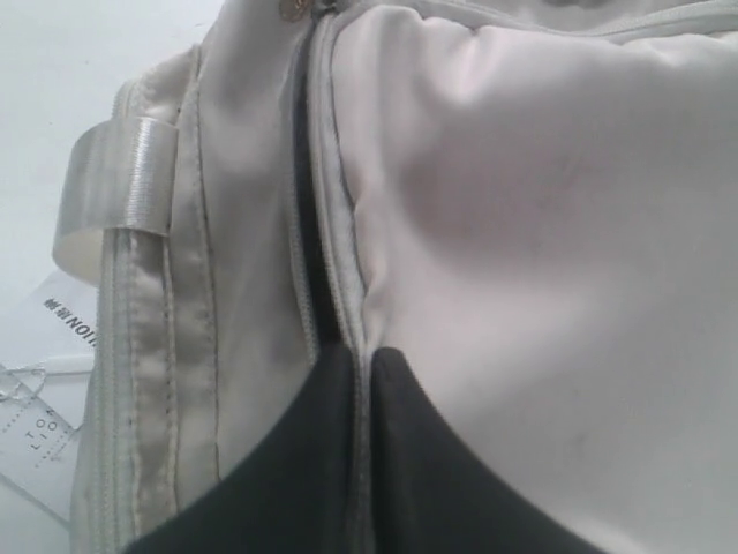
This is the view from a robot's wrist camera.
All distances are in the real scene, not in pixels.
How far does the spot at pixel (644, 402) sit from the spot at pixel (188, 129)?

I get 0.16 m.

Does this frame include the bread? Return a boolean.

false

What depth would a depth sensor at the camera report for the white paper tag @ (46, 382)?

That's 0.25 m.

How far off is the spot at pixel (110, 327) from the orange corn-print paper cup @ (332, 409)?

This image doesn't seem to have an orange corn-print paper cup in it.

